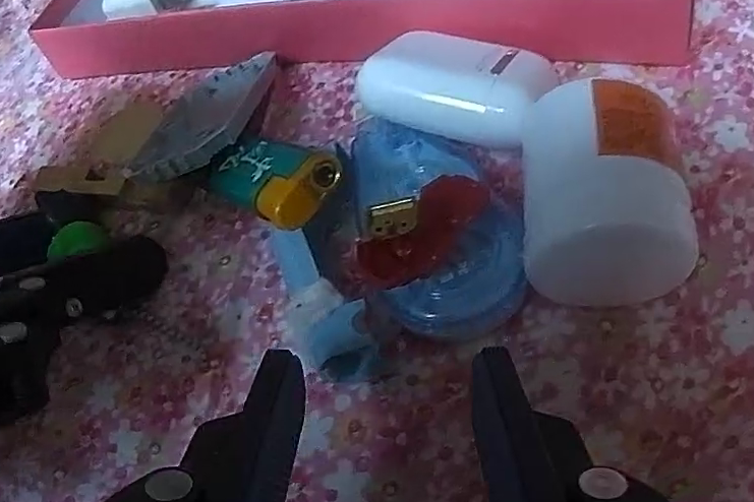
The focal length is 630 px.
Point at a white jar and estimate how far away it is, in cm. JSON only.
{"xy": [606, 195], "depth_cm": 12.5}
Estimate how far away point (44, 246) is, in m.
0.193
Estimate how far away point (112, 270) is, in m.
0.169
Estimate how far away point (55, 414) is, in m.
0.165
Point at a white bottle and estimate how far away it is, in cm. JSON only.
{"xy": [443, 84], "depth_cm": 16.9}
